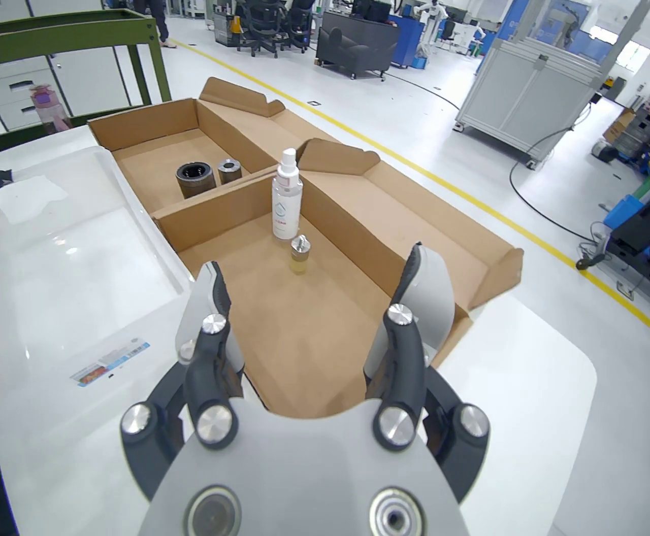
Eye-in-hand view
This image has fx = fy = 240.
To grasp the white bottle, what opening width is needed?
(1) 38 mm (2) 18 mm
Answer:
1
